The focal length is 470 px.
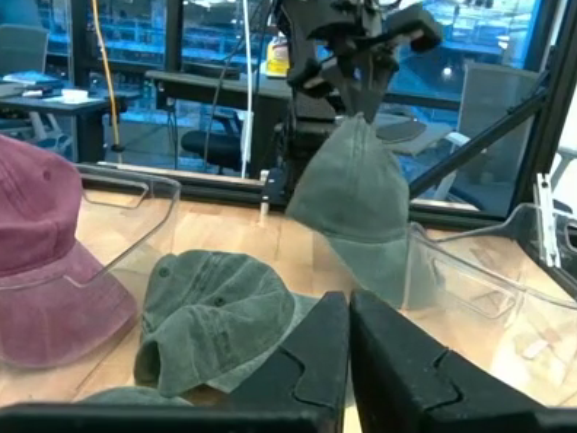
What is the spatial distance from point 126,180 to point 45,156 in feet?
1.227

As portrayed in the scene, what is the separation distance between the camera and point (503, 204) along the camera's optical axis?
2.748 ft

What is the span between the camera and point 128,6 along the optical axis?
260.2 centimetres

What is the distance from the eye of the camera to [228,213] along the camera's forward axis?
0.724 metres

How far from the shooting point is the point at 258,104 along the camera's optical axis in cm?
112.6

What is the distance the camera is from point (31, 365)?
34.3cm

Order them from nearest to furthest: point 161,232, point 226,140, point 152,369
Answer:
point 152,369
point 161,232
point 226,140

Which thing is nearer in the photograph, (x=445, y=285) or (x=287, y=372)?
(x=287, y=372)

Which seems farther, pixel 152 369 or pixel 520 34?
pixel 520 34

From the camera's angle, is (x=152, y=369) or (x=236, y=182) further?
(x=236, y=182)

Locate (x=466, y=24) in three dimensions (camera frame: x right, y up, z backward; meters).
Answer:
(0.953, 1.025, -2.515)

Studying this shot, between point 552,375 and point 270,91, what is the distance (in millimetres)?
890

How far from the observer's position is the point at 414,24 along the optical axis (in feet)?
1.624

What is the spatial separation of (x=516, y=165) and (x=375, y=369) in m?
0.801

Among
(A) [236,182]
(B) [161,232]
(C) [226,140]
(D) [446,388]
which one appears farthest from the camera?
(C) [226,140]

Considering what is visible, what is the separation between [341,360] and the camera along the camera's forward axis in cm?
7.0

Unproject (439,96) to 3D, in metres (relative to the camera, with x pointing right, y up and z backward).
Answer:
(0.842, 0.665, -2.629)

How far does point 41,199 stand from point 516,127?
66.1cm

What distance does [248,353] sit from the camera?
0.325 metres

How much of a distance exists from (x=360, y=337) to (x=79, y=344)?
1.109 ft

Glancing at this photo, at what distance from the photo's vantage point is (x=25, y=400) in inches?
12.47

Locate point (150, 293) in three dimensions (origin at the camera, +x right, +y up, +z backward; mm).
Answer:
(-116, -66, -399)

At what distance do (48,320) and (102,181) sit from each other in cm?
46.0
